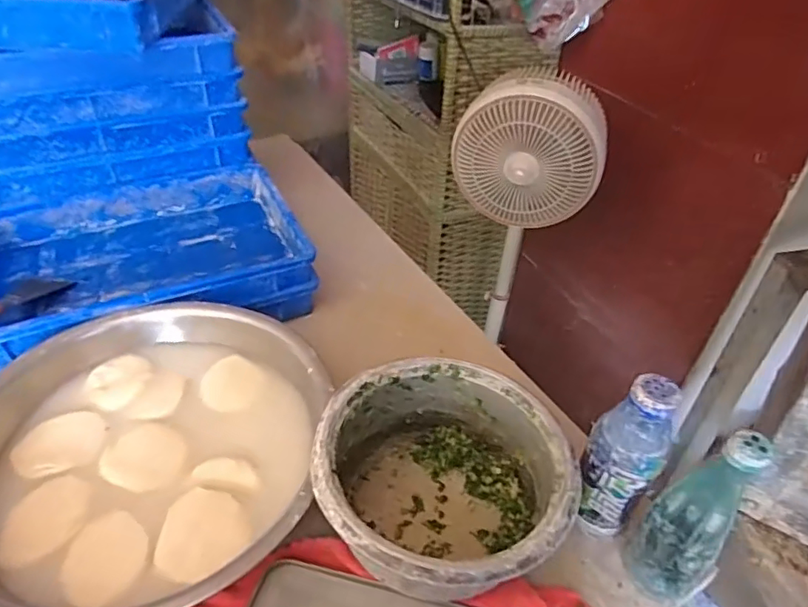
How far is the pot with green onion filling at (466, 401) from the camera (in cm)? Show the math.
Edges: (309, 478), (581, 478)
Physical span: about 28.5 cm
Apparent span = 581 - 309 = 272 px
Focal length: about 550 px
Distance = focal length * physical span / apparent span = 550 * 28.5 / 272 = 57.6 cm
